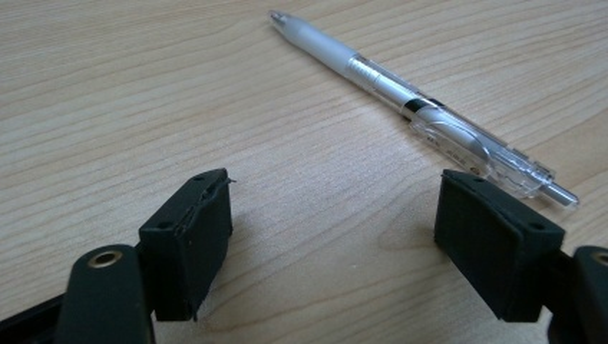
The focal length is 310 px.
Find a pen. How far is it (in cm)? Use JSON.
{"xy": [478, 151], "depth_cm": 11.4}
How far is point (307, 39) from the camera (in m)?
0.142
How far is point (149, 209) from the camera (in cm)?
10.9
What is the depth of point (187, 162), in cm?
11.8
